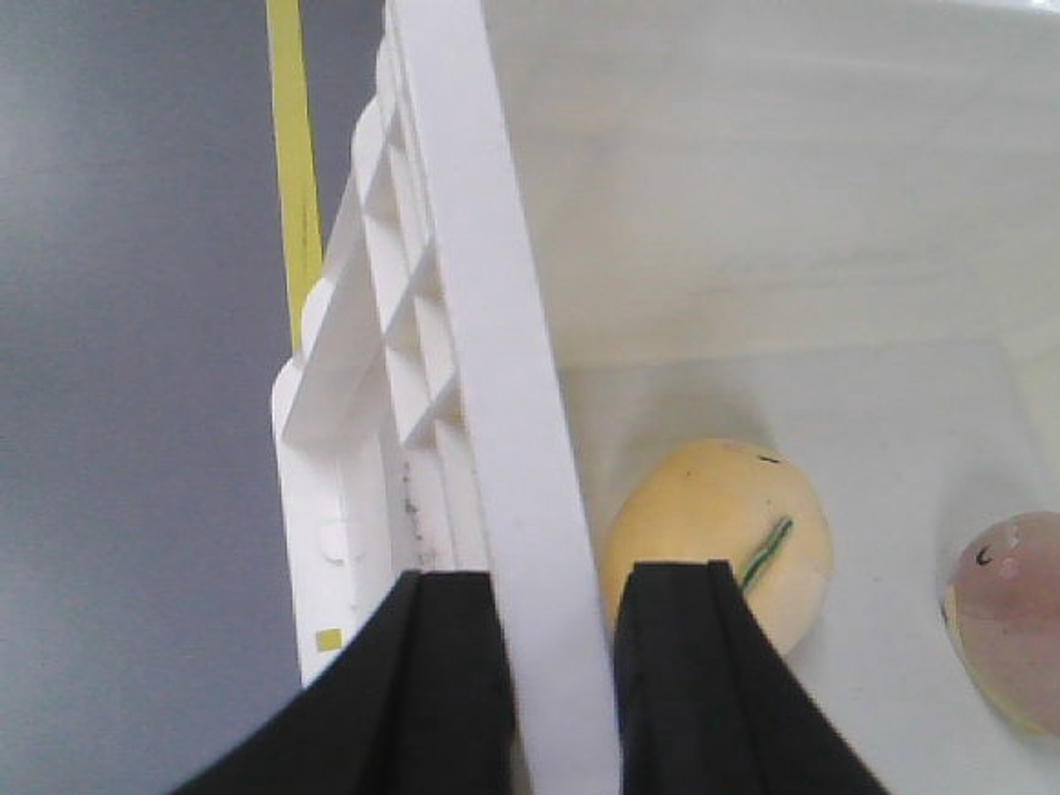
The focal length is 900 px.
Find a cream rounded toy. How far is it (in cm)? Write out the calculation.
Location: (720, 501)
Edges: (614, 522), (832, 560)
Size in the image = sqrt((832 - 614)^2 + (560 - 522)^2) = 221 px
Physical size ≈ 8.2 cm
Depth = focal length * physical size / size in the image = 900 * 8.2 / 221 = 33.4 cm
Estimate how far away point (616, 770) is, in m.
0.101
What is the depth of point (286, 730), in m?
0.078
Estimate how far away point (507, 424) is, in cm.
11.2
